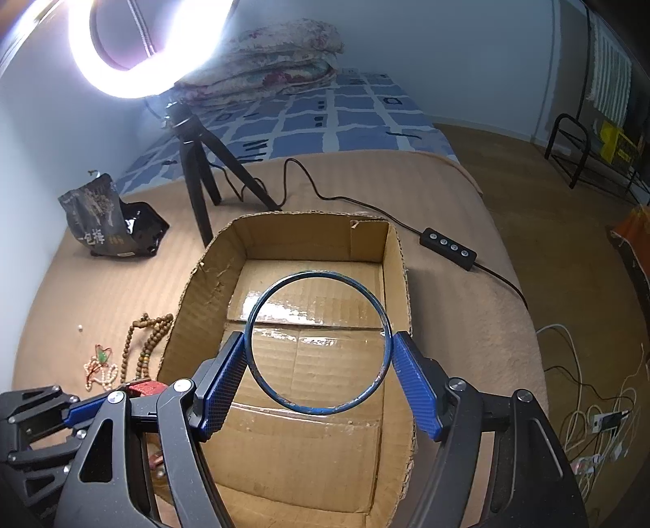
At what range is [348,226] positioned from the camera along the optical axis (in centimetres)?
23.0

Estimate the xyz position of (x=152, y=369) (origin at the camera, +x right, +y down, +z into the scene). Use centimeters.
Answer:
(-18.3, 11.0, 21.4)

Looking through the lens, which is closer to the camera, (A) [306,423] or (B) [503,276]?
(A) [306,423]

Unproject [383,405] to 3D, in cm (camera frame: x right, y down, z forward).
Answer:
(5.1, 10.8, 17.3)

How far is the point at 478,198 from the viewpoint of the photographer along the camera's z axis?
323mm

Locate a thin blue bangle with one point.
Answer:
[319,343]

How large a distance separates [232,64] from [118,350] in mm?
991

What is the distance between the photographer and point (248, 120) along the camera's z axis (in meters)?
0.65

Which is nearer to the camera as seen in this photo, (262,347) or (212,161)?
(262,347)

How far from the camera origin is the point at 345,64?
39.91 inches

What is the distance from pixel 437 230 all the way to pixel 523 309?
0.477 feet

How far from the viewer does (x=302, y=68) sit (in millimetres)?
708

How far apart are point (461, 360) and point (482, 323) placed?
4.8 cm

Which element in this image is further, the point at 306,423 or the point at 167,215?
the point at 167,215

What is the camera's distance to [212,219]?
1.146 feet

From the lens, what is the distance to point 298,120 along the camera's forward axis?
58.9 cm

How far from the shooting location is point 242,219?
238mm

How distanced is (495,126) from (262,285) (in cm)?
178.6
